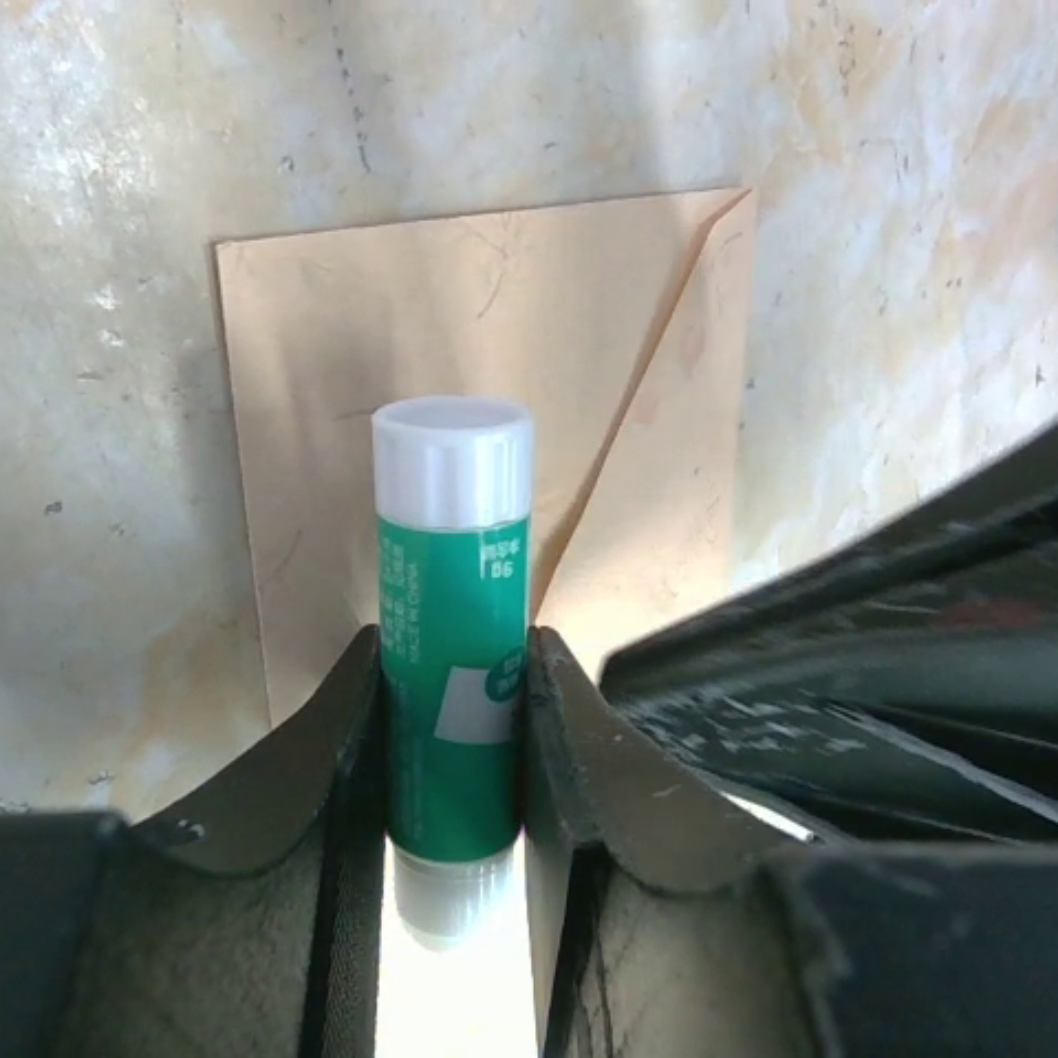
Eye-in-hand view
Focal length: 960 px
Is the glue stick located at [452, 441]'s width under 4 centimetres? Return a boolean.
Answer: true
What's the spatial distance between the envelope located at [569, 307] and the glue stick located at [452, 441]? Round it.
Answer: 6 centimetres
